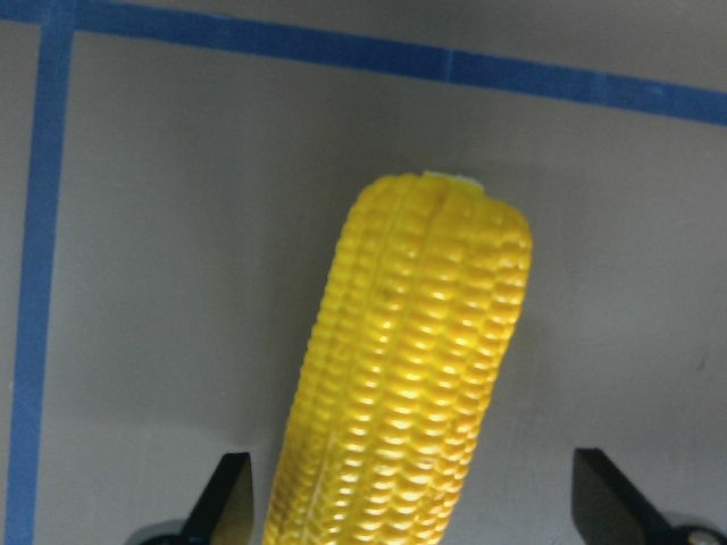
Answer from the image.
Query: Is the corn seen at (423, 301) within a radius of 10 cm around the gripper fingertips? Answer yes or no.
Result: Yes.
